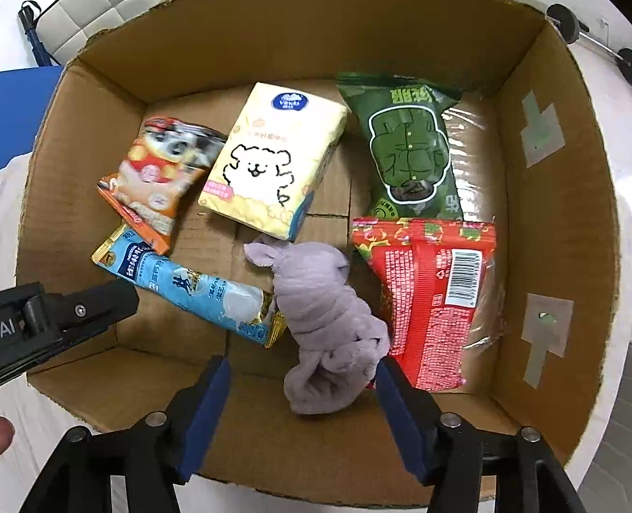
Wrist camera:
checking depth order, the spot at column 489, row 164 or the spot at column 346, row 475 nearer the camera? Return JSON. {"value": "spot at column 346, row 475"}
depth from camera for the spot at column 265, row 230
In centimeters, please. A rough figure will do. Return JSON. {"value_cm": 17}
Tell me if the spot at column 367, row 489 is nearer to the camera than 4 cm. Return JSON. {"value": false}
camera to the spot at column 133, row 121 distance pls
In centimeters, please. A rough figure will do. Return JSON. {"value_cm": 22}
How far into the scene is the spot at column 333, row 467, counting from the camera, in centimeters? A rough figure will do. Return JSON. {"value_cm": 10}
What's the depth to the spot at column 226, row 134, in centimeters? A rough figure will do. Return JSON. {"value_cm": 22}
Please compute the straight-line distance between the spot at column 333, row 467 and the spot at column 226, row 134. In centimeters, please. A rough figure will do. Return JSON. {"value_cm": 24}
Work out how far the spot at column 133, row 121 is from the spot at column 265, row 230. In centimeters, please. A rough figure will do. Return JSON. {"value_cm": 20}
